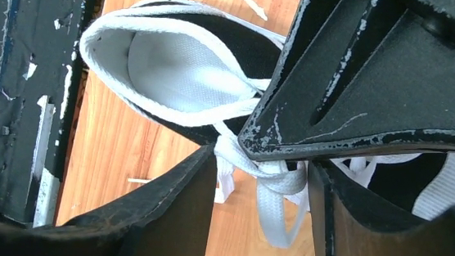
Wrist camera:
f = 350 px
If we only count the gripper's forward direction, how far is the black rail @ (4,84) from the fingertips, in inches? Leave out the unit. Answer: 5
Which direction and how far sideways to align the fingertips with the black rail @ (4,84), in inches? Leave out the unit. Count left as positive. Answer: 8
